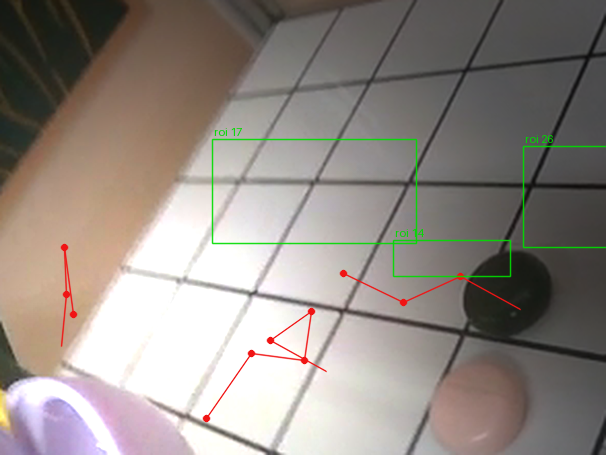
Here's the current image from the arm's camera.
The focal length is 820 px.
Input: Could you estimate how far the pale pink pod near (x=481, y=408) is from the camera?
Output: 384 millimeters.
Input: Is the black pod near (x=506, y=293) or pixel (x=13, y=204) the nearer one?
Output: The black pod near (x=506, y=293).
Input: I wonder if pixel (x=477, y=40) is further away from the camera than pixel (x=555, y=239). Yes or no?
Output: Yes.
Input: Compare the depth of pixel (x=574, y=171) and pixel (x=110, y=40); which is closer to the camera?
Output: Pixel (x=574, y=171).
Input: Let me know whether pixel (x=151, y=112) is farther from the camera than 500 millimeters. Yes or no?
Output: Yes.
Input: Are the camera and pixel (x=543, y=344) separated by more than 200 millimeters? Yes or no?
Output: Yes.
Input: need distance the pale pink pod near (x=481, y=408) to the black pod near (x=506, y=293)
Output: 66 millimeters.
